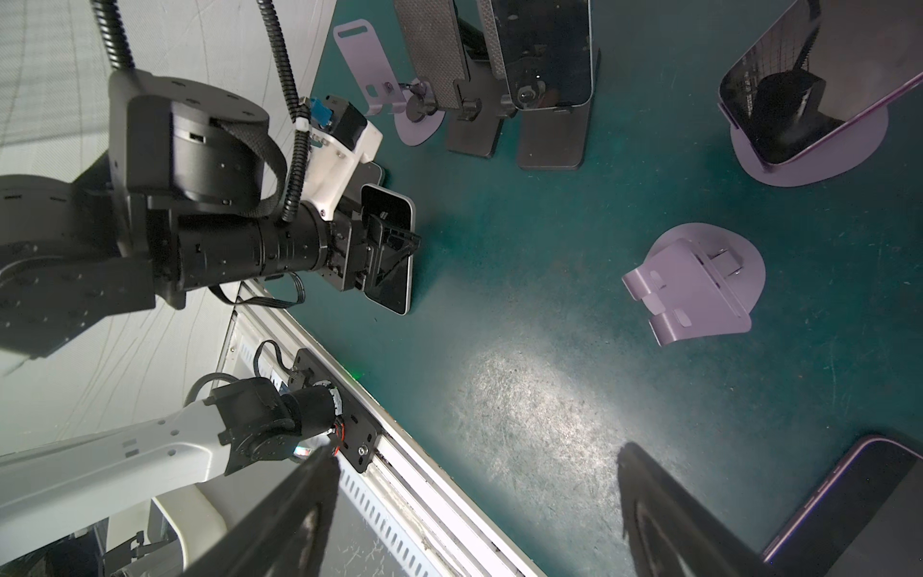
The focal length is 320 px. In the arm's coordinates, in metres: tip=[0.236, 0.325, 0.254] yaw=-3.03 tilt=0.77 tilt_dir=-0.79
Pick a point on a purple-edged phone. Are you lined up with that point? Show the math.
Purple-edged phone: pixel (854, 533)
Where the gripper would land if lowered vertically: (608, 361)
Error right in the picture ≈ 0.148 m
Error up in the picture ≈ -0.097 m
Picture right, in the arm's axes = (cos(yaw), sin(yaw)) = (cos(-3.03), sin(-3.03)) = (-0.994, -0.111)
Picture up, in the arm's axes = (-sin(yaw), cos(yaw)) = (0.111, -0.994)
Move = error right × picture right + error up × picture up = 0.148 × (-0.994, -0.111) + (-0.097) × (0.111, -0.994) = (-0.158, 0.080) m
Target = tip + move = (0.236, 0.325) + (-0.158, 0.080) = (0.078, 0.405) m
Length of the move = √((-0.158)² + 0.080²) = 0.177 m
Lined up (within 0.02 m)? 0.177 ≥ 0.02, so no
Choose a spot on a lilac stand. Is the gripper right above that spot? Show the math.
Lilac stand: pixel (851, 147)
Where the gripper would land if lowered vertically: (608, 361)
Error right in the picture ≈ 0.168 m
Error up in the picture ≈ 0.148 m
Picture right, in the arm's axes = (cos(yaw), sin(yaw)) = (cos(-3.03), sin(-3.03)) = (-0.994, -0.111)
Picture up, in the arm's axes = (-sin(yaw), cos(yaw)) = (0.111, -0.994)
Move = error right × picture right + error up × picture up = 0.168 × (-0.994, -0.111) + 0.148 × (0.111, -0.994) = (-0.151, -0.166) m
Target = tip + move = (0.236, 0.325) + (-0.151, -0.166) = (0.085, 0.159) m
Length of the move = √((-0.151)² + (-0.166)²) = 0.224 m
Lined up (within 0.02 m)? 0.224 ≥ 0.02, so no
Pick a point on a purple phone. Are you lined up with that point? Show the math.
Purple phone: pixel (834, 61)
Where the gripper would land if lowered vertically: (608, 361)
Error right in the picture ≈ 0.136 m
Error up in the picture ≈ 0.167 m
Picture right, in the arm's axes = (cos(yaw), sin(yaw)) = (cos(-3.03), sin(-3.03)) = (-0.994, -0.111)
Picture up, in the arm's axes = (-sin(yaw), cos(yaw)) = (0.111, -0.994)
Move = error right × picture right + error up × picture up = 0.136 × (-0.994, -0.111) + 0.167 × (0.111, -0.994) = (-0.117, -0.181) m
Target = tip + move = (0.236, 0.325) + (-0.117, -0.181) = (0.119, 0.144) m
Length of the move = √((-0.117)² + (-0.181)²) = 0.216 m
Lined up (within 0.02 m)? 0.216 ≥ 0.02, so no
